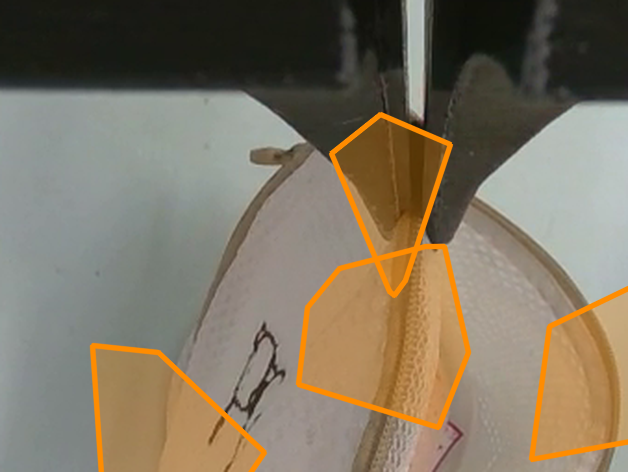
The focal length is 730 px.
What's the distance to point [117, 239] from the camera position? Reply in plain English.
It's about 31.5 centimeters away.
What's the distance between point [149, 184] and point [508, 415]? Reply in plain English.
They're about 17.8 centimeters apart.
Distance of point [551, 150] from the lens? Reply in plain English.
I'd estimate 42.8 centimeters.
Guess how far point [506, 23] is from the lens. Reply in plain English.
4.2 centimeters or so.
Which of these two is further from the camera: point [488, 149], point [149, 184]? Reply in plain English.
Point [149, 184] lies farther out.
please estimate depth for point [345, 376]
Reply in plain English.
14.3 centimeters, roughly.
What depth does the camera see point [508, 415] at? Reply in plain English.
26.8 centimeters, roughly.
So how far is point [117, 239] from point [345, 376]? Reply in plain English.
Somewhere around 19.5 centimeters.
